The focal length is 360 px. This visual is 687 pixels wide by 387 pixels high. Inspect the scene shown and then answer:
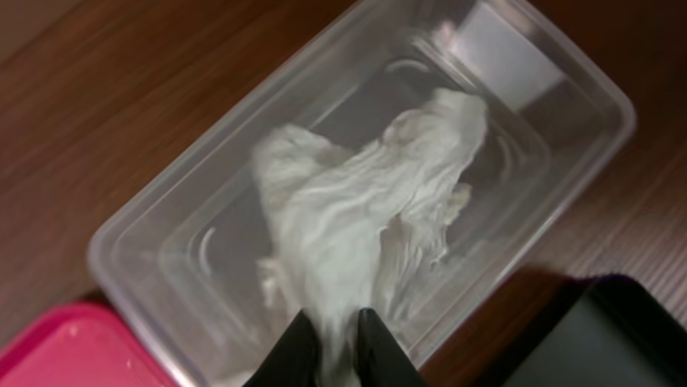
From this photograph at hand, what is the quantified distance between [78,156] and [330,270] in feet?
1.091

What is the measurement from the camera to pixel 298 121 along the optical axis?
316 millimetres

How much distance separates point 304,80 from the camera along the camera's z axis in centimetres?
25.0

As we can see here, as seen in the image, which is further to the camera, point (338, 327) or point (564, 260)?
point (564, 260)

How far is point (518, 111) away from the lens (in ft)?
1.067

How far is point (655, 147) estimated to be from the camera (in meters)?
0.349

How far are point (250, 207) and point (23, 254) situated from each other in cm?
19.9

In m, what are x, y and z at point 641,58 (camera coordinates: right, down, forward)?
(0.302, -0.137, 0.366)

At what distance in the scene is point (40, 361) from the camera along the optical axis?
0.937ft

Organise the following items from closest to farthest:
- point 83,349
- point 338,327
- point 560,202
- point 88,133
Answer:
point 338,327 < point 560,202 < point 83,349 < point 88,133

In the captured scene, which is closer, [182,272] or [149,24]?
[182,272]

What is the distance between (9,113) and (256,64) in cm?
23.2

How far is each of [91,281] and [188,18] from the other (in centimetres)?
26.1

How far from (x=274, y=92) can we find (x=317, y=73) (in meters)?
0.041

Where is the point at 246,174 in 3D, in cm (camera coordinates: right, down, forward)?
(-8.5, -1.7, 31.2)

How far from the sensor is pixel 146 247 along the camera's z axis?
0.243 metres

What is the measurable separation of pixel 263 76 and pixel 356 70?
8.9 cm

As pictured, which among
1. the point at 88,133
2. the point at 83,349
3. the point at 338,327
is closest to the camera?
the point at 338,327

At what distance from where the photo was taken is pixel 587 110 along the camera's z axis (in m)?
0.275

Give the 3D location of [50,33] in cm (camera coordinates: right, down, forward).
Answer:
(-28.3, -15.4, 33.7)

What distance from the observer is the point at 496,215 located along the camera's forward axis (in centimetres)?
32.6

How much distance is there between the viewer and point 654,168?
344mm

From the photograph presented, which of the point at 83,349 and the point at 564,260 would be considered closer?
the point at 83,349
